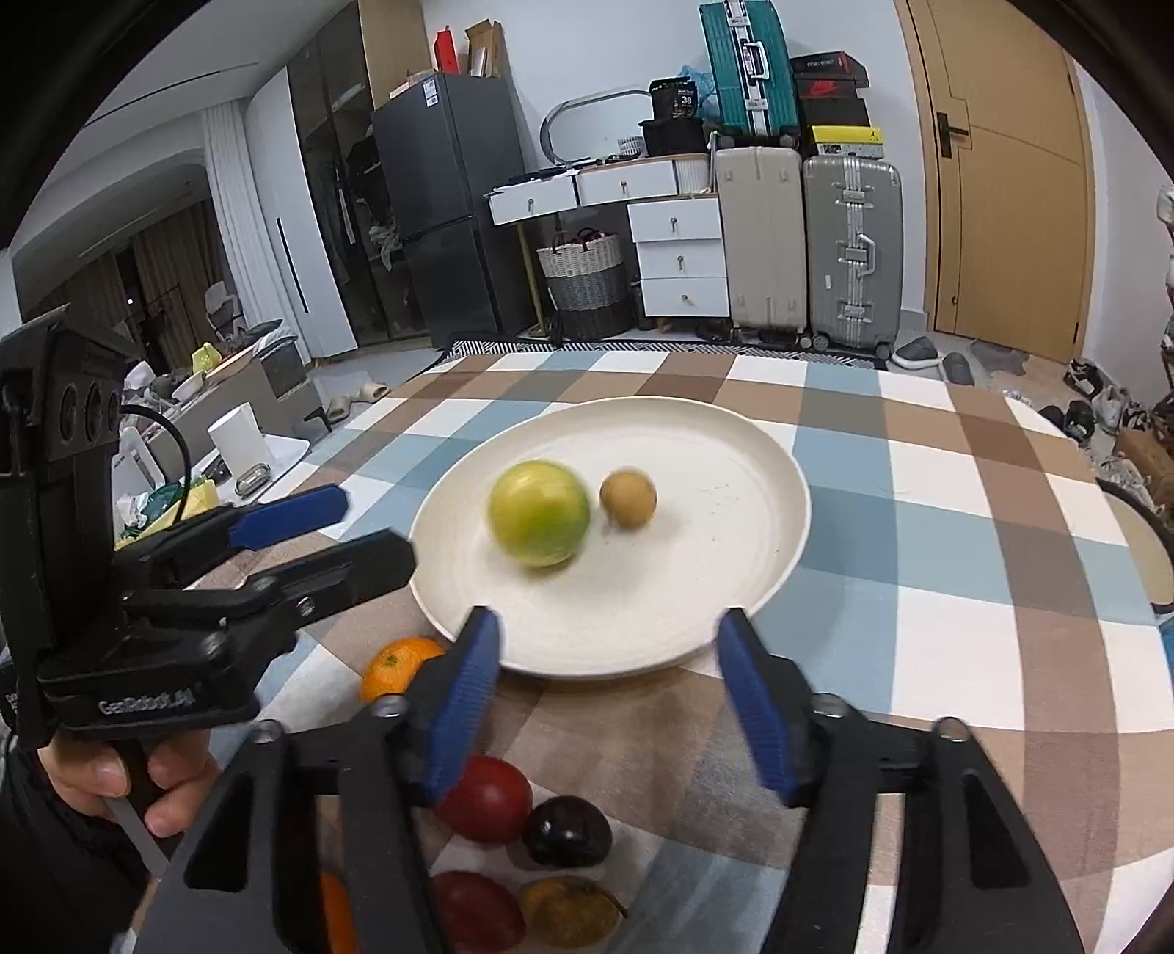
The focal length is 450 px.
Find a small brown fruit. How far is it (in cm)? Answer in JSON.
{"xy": [626, 499], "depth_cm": 21.6}
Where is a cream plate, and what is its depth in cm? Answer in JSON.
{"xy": [742, 468], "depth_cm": 24.4}
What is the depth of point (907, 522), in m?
0.200
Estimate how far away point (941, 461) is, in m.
0.231
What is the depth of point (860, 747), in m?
0.061
